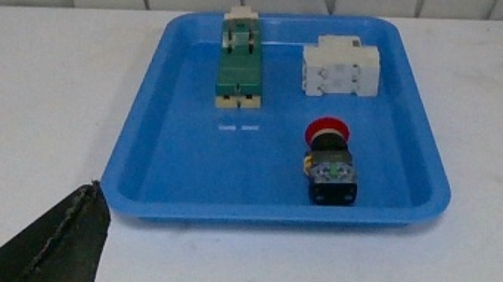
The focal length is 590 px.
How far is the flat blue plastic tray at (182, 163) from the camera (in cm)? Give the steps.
True size ≈ 26.0 cm
Edges: (129, 115), (428, 124)
Size in pixels = √((428 − 129)² + (124 − 115)²) = 299 px
Distance from the camera = focal length × true size ÷ size in pixels = 590 × 26.0 ÷ 299 = 51.3 cm
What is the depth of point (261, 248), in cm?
43.6
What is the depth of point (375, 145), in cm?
53.4
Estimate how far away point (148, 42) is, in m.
0.708
